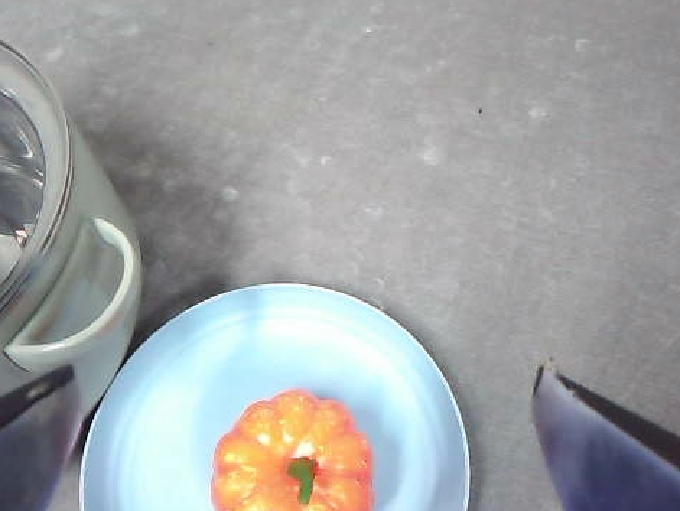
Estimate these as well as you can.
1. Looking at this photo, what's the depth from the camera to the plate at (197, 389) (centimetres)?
37.8 cm
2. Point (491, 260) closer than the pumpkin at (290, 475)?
no
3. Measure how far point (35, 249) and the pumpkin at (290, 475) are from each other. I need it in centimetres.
15.2 cm
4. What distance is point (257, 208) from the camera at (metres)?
0.448 m
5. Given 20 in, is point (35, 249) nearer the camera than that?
yes
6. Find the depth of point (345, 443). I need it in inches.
12.2 in
